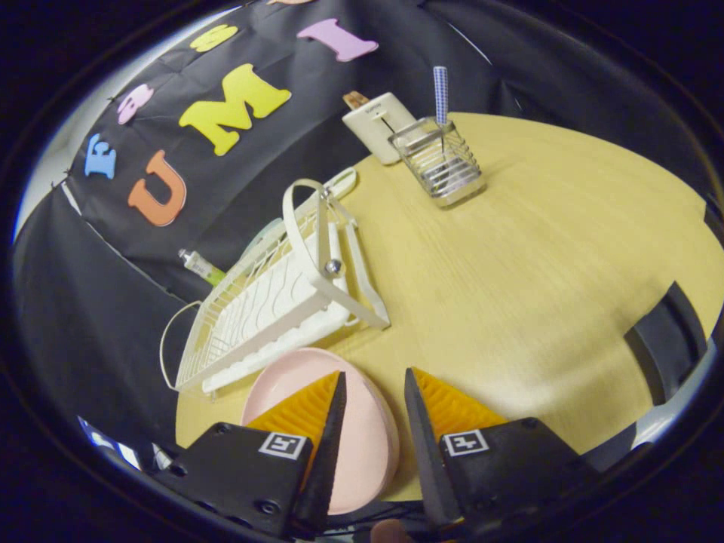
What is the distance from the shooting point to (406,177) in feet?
1.253

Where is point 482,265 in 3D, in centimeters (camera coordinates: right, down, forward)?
(9.3, -0.6, 17.3)

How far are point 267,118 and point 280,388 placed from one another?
0.838 metres

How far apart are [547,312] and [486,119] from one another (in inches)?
19.97

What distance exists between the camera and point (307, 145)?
0.676 m

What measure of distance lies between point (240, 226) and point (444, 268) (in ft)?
2.805

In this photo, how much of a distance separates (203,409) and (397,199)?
0.591 meters

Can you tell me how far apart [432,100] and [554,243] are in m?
0.788

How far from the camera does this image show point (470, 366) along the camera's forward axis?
129 millimetres

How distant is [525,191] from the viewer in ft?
0.612

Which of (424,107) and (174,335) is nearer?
(424,107)

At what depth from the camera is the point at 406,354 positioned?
6.56 inches

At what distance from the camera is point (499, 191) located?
21.2 centimetres

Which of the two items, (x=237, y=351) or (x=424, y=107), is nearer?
(x=237, y=351)

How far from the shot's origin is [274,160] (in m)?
0.694

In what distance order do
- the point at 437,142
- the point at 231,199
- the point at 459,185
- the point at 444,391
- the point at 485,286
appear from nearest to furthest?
the point at 444,391 < the point at 485,286 < the point at 437,142 < the point at 459,185 < the point at 231,199

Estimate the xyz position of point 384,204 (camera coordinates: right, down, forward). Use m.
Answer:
(0.033, -0.119, 0.360)

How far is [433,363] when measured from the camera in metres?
0.147

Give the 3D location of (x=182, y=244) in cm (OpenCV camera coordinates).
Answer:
(-77.2, -13.7, 82.5)

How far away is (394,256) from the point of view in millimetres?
256

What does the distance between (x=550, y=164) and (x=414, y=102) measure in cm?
65.4

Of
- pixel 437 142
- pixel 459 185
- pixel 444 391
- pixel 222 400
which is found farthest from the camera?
pixel 222 400

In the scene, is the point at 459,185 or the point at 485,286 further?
the point at 459,185
